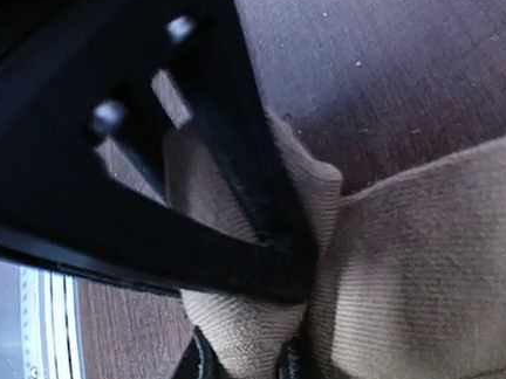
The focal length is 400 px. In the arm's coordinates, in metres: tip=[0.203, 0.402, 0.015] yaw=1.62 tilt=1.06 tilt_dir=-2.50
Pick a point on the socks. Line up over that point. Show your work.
Socks: pixel (471, 263)
Spot straight below the gripper: (272, 340)
Error right in the picture ≈ 0.056 m
Error up in the picture ≈ 0.015 m
Picture right, in the arm's axes = (cos(yaw), sin(yaw)) = (cos(1.62), sin(1.62)) = (-0.049, 0.999)
Picture up, in the arm's axes = (-sin(yaw), cos(yaw)) = (-0.999, -0.049)
Move = error right × picture right + error up × picture up = 0.056 × (-0.049, 0.999) + 0.015 × (-0.999, -0.049) = (-0.018, 0.055) m
Target = tip + move = (0.203, 0.402) + (-0.018, 0.055) = (0.185, 0.457) m
Distance to move = √((-0.018)² + 0.055²) = 0.058 m
Already lined up (within 0.02 m)? 0.058 ≥ 0.02, so no
